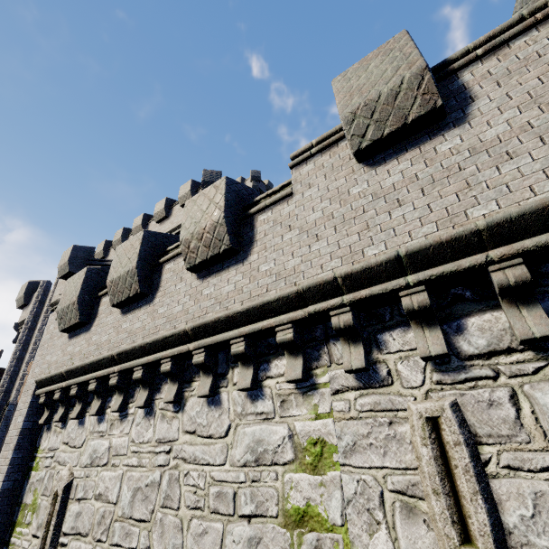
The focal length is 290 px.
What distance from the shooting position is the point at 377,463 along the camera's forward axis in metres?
3.47

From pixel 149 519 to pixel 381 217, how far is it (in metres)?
6.60

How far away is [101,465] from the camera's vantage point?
21.8ft

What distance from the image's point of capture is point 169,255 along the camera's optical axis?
24.1ft

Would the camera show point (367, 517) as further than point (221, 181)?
No

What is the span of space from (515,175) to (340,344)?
9.96ft

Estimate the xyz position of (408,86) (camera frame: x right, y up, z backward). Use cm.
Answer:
(199, 278, -427)

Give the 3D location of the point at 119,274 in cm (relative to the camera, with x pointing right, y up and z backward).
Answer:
(-403, 1, -761)

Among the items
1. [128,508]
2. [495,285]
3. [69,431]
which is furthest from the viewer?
[69,431]

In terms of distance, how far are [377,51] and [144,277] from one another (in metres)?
6.78

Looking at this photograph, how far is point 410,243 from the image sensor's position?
379 cm

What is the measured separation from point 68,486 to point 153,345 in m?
4.22

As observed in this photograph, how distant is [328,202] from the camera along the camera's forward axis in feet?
16.2

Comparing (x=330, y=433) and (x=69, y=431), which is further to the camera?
(x=69, y=431)

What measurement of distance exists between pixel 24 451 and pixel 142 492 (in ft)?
19.2

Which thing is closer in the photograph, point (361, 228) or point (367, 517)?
point (367, 517)

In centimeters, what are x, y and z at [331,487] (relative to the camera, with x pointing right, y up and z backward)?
(75, -275, -369)

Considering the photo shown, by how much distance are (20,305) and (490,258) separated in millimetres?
27495

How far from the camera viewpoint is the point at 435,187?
3.89 m

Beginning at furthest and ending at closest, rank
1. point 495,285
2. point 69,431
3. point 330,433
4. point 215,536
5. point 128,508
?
point 69,431, point 128,508, point 215,536, point 330,433, point 495,285

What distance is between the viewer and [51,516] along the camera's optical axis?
6868mm

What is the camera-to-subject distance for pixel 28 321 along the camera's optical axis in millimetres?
19476

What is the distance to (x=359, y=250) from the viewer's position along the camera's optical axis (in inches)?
165
